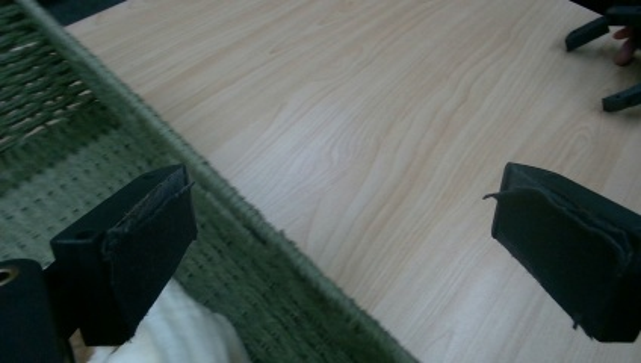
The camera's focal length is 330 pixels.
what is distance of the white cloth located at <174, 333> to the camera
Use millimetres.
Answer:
It's about 165 millimetres away.
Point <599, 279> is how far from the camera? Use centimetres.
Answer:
Looks like 6.0 centimetres.
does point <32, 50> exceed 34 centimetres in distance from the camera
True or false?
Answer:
false
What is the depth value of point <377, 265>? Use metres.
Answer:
Looks like 0.247 metres.
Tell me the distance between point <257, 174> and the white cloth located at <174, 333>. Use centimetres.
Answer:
About 14.3 centimetres.
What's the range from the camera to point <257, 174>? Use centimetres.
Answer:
It's roughly 27.9 centimetres from the lens.
